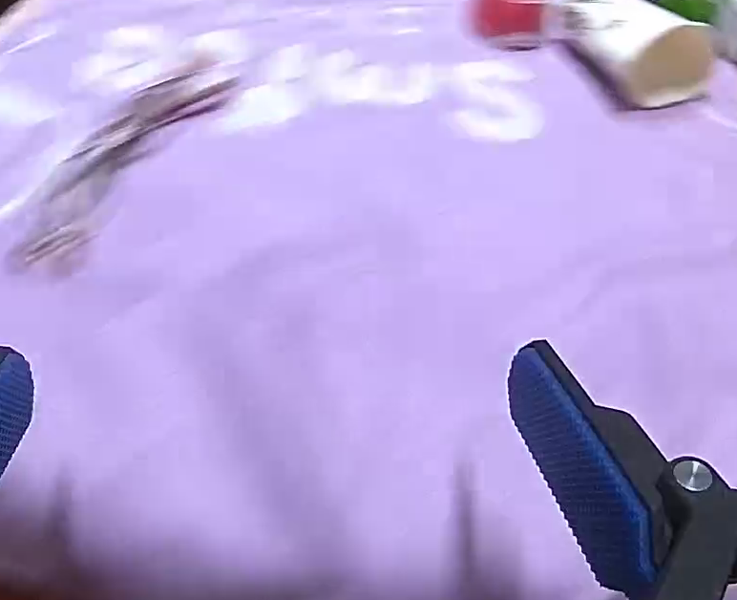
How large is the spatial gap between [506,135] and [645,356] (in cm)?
12.4

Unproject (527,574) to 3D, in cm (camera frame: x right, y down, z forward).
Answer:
(4.4, 7.4, 14.1)

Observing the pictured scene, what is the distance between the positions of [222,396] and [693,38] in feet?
0.966

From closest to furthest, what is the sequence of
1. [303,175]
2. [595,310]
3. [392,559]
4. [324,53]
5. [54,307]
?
[392,559], [54,307], [595,310], [303,175], [324,53]

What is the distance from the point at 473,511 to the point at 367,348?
0.061 metres

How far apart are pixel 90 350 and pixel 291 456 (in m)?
0.070

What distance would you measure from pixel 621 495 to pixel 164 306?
15.1 cm

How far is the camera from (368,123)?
25.9 centimetres

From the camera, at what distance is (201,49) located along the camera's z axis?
28.7 cm

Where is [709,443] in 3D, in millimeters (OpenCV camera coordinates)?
(115, 53, 170)

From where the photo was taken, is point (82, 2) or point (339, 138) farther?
point (82, 2)

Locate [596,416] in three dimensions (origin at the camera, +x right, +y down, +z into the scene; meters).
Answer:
(0.038, 0.020, 0.092)

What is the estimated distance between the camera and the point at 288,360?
0.174 meters

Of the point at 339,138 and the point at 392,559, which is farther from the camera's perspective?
the point at 339,138

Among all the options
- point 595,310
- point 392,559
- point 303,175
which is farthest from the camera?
point 303,175

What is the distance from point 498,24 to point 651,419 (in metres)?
0.235

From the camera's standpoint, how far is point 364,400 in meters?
0.169

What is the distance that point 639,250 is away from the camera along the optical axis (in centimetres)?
22.4

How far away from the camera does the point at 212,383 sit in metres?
0.164

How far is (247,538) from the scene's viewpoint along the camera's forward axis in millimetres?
139

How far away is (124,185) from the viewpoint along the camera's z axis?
21.8cm

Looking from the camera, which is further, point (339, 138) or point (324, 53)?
point (324, 53)

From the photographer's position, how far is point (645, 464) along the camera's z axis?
8.0 cm
